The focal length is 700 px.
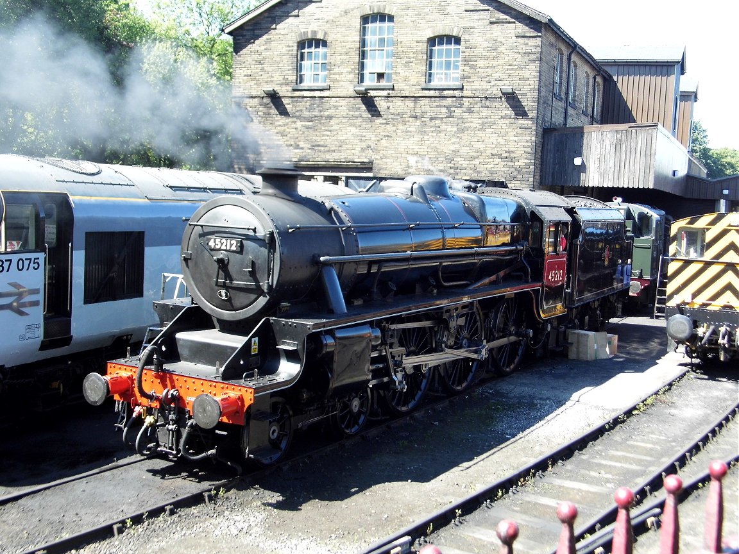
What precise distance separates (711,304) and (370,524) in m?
7.85

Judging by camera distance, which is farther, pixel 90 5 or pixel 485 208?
pixel 90 5

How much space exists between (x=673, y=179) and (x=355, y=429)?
17.5 metres

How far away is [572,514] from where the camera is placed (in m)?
3.63

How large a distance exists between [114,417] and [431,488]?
433cm

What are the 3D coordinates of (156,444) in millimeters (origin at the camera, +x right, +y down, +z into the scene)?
(-2050, 1611, 6766)

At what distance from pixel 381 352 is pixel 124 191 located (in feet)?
12.9

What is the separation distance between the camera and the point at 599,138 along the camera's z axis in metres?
18.3

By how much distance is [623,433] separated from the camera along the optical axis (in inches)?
329

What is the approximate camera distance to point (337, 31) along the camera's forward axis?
19391 mm

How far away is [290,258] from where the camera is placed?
6535 millimetres

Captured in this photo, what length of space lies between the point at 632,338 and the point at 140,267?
10.5 meters

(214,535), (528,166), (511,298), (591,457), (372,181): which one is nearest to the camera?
(214,535)

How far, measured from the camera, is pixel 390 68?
1922cm

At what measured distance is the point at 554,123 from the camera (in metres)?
19.7

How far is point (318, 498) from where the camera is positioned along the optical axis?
244 inches

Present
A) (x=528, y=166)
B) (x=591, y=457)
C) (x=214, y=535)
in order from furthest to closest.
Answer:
1. (x=528, y=166)
2. (x=591, y=457)
3. (x=214, y=535)

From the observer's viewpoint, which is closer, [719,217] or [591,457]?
[591,457]

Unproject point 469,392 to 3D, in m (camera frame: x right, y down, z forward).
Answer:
(1.40, 1.63, 9.85)

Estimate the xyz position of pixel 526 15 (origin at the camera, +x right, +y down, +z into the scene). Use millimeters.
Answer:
(3975, -6625, 17781)

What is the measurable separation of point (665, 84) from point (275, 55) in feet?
57.0

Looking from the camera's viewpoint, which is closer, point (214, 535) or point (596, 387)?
point (214, 535)

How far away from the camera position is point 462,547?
5.32m
